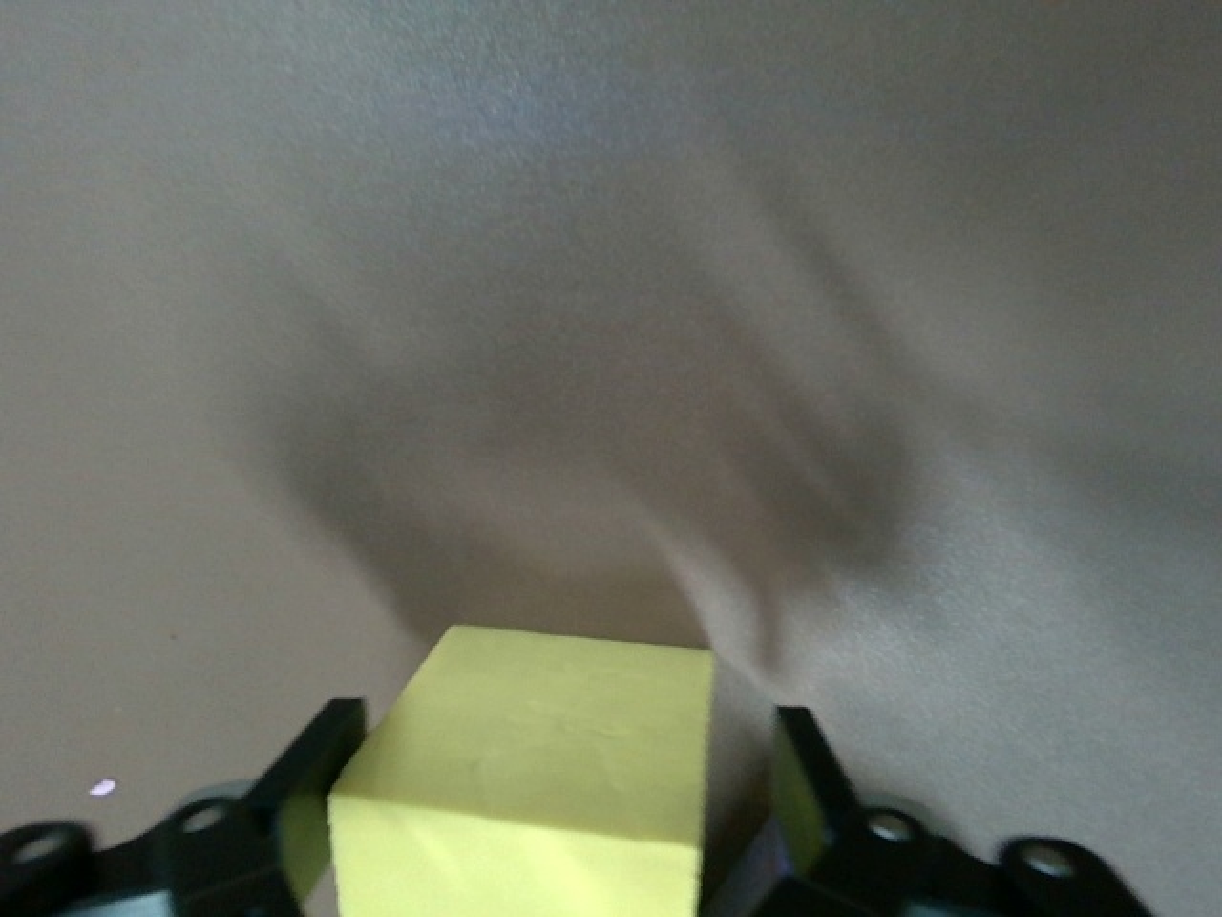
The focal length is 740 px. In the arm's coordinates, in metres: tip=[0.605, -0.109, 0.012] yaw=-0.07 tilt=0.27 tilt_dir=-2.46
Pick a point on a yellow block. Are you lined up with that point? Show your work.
Yellow block: at (527, 782)
Going straight down, the gripper lands at: (570, 746)
Gap right in the picture ≈ 0.002 m
Gap up in the picture ≈ 0.017 m (as if seen from straight overhead; perspective puts the point's pixel below the landing spot)
Picture right, in the arm's axes = (cos(yaw), sin(yaw)) = (cos(-0.07), sin(-0.07)) = (0.998, -0.070)
Picture up, in the arm's axes = (-sin(yaw), cos(yaw)) = (0.070, 0.998)
Move = gap right · picture right + gap up · picture up = 0.002 · (0.998, -0.070) + 0.017 · (0.070, 0.998) = (0.003, 0.017) m
New position = tip + move = (0.605, -0.109) + (0.003, 0.017) = (0.608, -0.092) m
Length of the move = √(0.003² + 0.017²) = 0.017 m
Lined up (within 0.02 m)? 0.017 < 0.02, so yes
